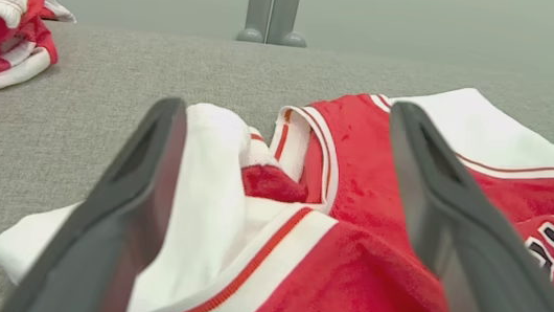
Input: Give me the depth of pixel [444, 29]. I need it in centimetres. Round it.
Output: Close to 76 centimetres.
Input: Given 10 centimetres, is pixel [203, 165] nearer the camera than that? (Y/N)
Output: N.
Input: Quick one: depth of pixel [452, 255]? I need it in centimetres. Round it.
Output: Roughly 8 centimetres from the viewpoint.
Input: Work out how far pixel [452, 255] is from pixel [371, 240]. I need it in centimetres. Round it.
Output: Roughly 11 centimetres in a straight line.
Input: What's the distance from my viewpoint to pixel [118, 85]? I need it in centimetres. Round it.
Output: 33 centimetres or so.
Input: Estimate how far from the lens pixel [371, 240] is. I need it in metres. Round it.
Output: About 0.19 metres from the camera.
